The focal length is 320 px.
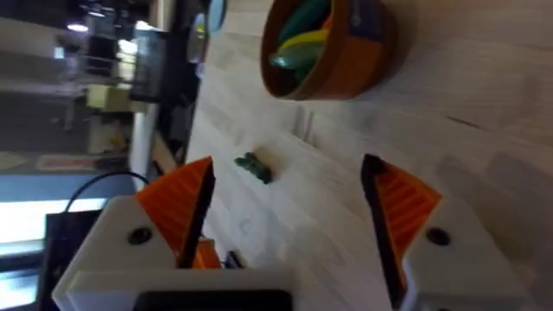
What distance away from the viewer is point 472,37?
0.268 metres

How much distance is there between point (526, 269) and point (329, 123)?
25.5cm

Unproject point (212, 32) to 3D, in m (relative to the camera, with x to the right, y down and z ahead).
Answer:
(-0.190, -0.329, 0.877)

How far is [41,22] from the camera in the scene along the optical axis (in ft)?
13.461

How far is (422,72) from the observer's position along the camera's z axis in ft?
1.008

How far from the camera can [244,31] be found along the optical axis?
69.0 centimetres

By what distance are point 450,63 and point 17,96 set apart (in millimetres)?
5423

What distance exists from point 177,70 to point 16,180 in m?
2.304

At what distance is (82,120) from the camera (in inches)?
184.83

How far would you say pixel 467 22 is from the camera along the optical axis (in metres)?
0.271

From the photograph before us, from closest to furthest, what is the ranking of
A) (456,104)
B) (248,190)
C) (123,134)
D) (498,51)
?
1. (498,51)
2. (456,104)
3. (248,190)
4. (123,134)

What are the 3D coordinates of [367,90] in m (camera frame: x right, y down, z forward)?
(0.101, -0.070, 0.366)

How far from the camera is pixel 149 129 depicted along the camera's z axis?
7.459ft

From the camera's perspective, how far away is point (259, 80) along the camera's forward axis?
607 mm

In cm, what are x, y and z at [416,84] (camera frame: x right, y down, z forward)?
(13.4, -6.6, 31.1)

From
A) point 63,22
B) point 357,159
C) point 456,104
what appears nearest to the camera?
point 456,104

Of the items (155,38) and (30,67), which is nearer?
(155,38)

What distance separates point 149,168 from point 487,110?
2249 mm

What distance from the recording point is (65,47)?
4343mm

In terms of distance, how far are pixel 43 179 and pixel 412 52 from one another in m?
3.879

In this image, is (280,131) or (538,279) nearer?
(538,279)

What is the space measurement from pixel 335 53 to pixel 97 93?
2.730 metres

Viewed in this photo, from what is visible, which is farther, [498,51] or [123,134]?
[123,134]
